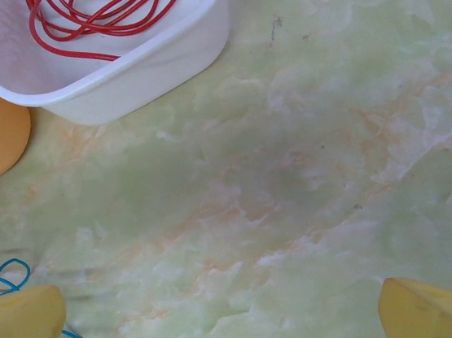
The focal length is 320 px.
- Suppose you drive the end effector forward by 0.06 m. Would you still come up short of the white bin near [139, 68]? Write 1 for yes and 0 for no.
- 1
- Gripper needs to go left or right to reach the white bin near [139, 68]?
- left
